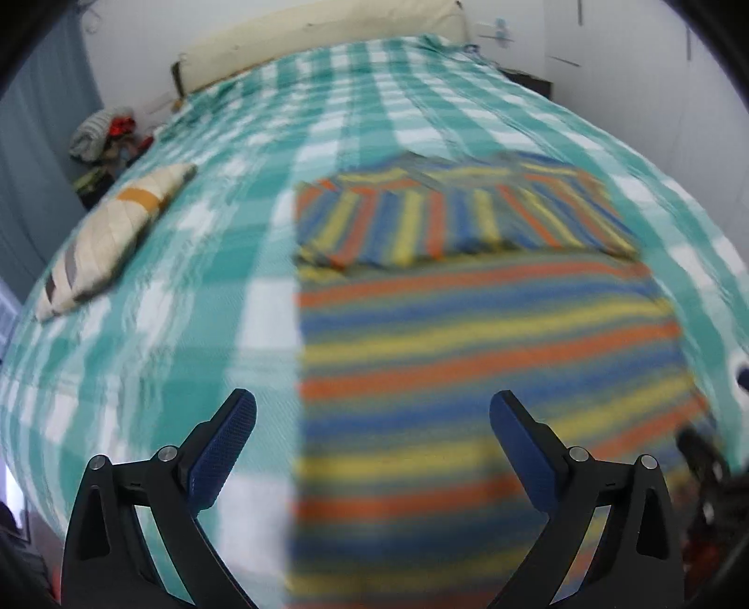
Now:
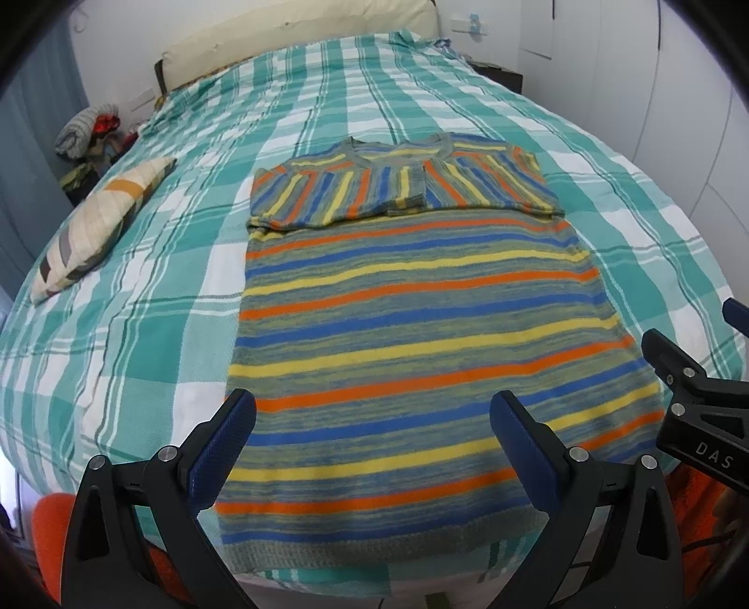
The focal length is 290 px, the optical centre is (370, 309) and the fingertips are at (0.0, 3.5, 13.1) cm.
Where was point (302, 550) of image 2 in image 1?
out of view
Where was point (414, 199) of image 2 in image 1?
[502, 235]
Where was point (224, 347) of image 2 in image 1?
[281, 430]
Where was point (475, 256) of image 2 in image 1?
[577, 315]
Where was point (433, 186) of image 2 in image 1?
[517, 219]
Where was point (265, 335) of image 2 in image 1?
[335, 416]
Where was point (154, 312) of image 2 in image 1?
[182, 367]
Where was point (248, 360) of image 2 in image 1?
[317, 452]
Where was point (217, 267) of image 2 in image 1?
[260, 314]
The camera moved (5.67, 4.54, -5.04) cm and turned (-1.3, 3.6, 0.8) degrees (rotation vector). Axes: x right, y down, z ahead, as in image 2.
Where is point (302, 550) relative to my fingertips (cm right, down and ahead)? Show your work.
In image 1: out of view, so can't triangulate
Estimated depth: about 13.9 cm
Right of the camera: about -4.5 cm
Down from the camera: about 16.0 cm
From the fingertips = (right, down, depth) - fingertips = (-4.5, 16.0, 13.9) - (0.0, 3.5, 13.1) = (-4.5, 12.5, 0.8) cm
Between the fingers? no
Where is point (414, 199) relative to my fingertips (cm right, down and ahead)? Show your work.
In image 1: (502, 235)
Lens distortion: too large to triangulate
Estimated depth: about 28.7 cm
Right of the camera: about 4.7 cm
Down from the camera: about -11.6 cm
From the fingertips = (right, down, depth) - fingertips = (4.7, -11.6, 28.7) - (0.0, 3.5, 13.1) = (4.7, -15.1, 15.6) cm
Between the fingers? no
